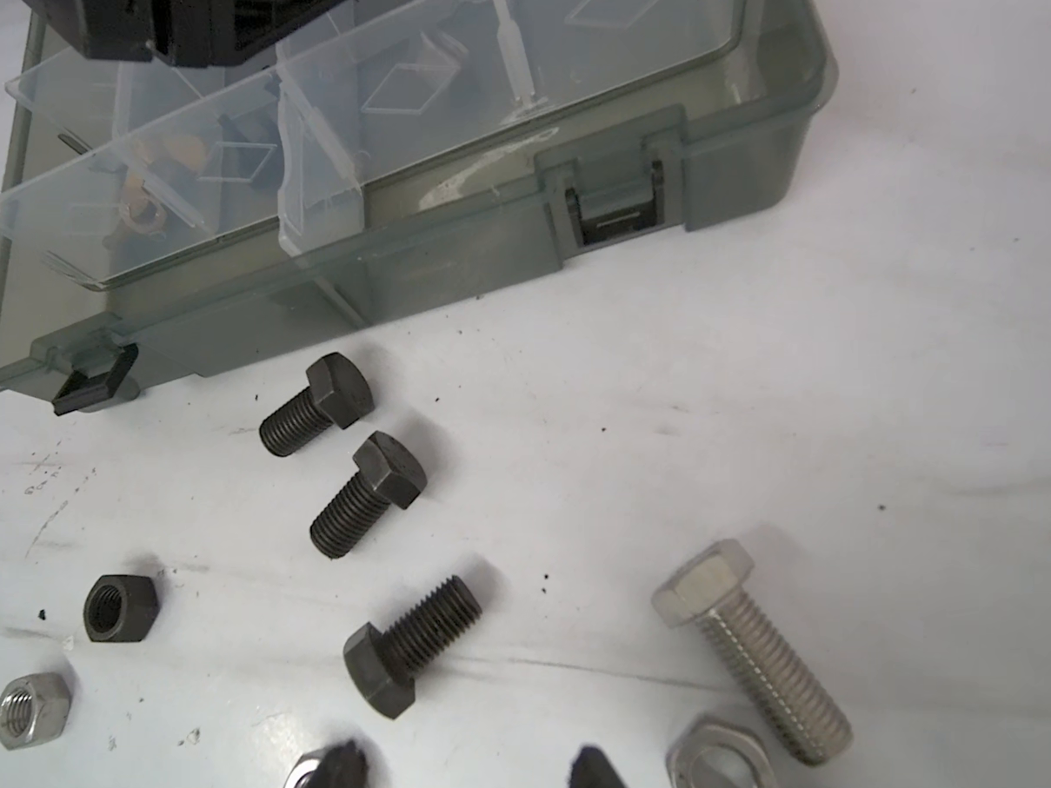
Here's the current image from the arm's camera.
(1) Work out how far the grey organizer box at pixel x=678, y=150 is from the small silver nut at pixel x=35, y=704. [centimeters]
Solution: approximately 28.0 centimeters
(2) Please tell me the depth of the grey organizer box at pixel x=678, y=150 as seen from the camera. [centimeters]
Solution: approximately 15.1 centimeters
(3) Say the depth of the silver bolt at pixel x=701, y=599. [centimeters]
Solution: approximately 14.2 centimeters
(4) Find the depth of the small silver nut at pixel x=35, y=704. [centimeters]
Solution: approximately 22.1 centimeters
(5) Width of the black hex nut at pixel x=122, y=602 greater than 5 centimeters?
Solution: nope
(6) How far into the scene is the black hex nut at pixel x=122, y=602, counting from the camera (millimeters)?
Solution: approximately 216 millimeters
